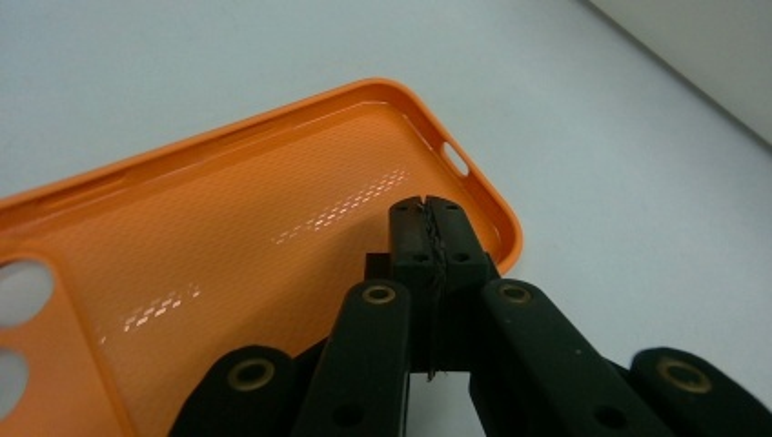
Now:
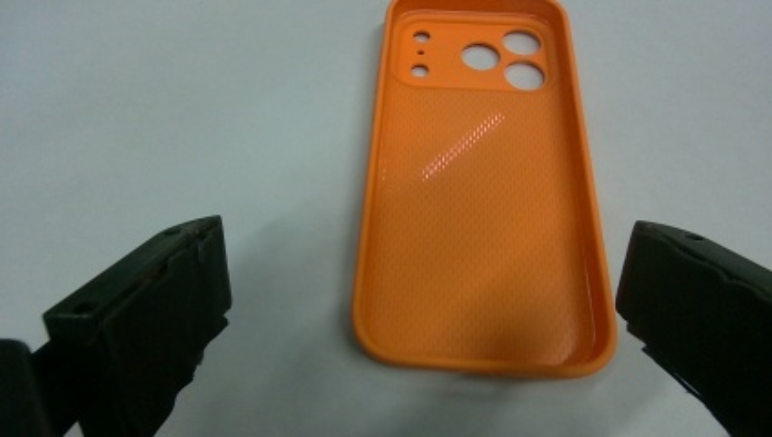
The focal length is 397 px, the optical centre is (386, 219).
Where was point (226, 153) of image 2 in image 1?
out of view
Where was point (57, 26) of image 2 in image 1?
out of view
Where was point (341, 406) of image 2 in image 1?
out of view
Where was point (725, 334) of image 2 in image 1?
on the gripper
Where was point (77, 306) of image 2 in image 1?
on the gripper
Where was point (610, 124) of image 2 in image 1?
out of view
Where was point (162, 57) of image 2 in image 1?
out of view
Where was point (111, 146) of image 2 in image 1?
out of view
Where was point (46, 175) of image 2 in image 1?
out of view
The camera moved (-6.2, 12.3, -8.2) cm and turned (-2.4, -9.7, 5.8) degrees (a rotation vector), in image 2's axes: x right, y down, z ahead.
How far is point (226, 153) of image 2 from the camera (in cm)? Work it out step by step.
In image 1: out of view, so can't triangulate
Estimated depth ≈ 15.1 cm
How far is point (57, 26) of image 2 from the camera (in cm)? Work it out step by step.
In image 1: out of view, so can't triangulate
Estimated depth ≈ 18.7 cm
